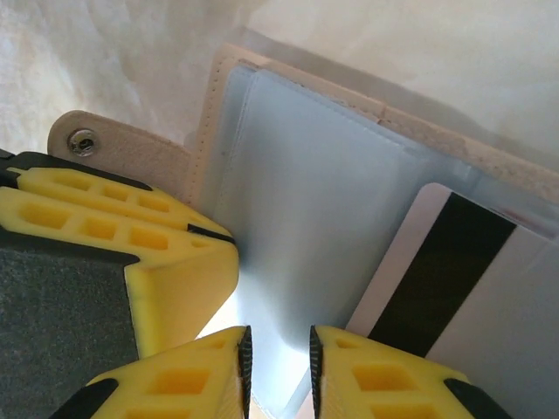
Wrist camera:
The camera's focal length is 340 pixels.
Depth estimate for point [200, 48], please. 12 cm
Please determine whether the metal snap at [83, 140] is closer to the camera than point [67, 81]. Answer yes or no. yes
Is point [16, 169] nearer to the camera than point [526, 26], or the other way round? point [526, 26]
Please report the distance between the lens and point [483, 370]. 7 cm
